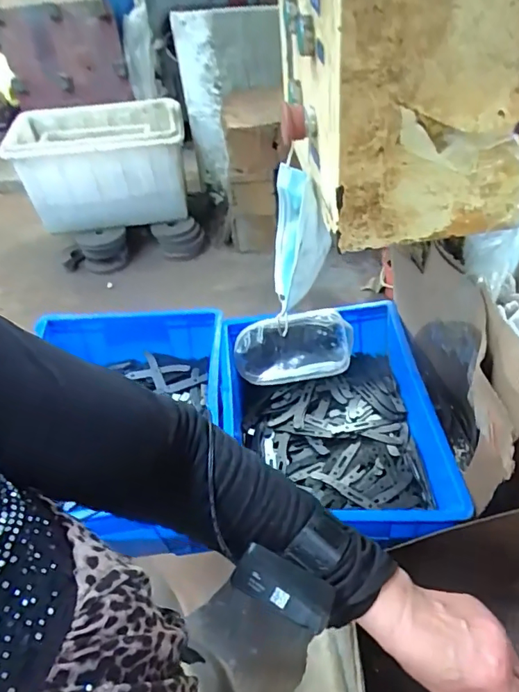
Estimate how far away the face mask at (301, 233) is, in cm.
58.9
